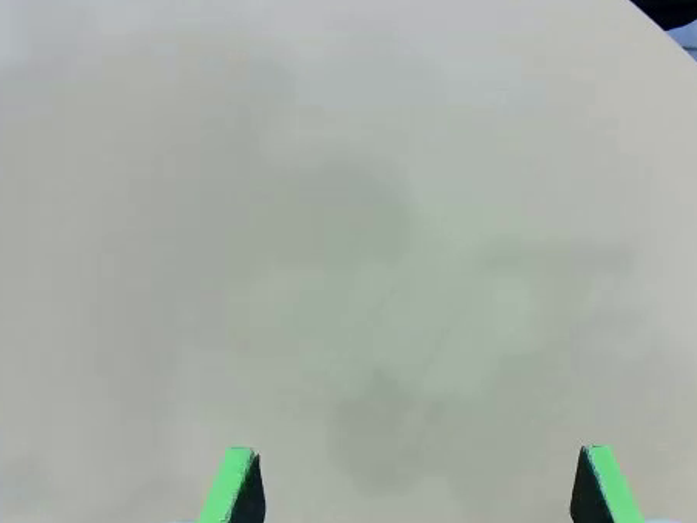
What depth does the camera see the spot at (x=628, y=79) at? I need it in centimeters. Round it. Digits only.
31
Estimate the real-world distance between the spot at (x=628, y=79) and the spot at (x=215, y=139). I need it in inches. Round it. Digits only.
10
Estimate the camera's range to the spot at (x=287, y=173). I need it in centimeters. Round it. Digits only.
27
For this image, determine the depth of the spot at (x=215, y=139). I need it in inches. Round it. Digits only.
11
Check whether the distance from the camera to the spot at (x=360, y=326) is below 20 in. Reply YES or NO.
YES
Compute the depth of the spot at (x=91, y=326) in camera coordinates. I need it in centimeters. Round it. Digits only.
25
